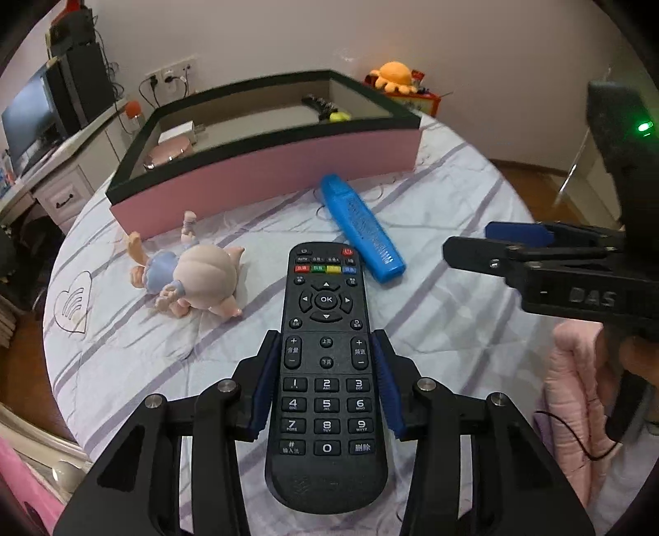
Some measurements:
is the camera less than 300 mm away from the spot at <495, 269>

Yes

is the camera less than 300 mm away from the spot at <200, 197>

Yes

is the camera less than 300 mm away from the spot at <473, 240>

Yes

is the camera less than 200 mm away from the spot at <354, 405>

Yes

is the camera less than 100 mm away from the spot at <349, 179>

No

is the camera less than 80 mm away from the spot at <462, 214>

No

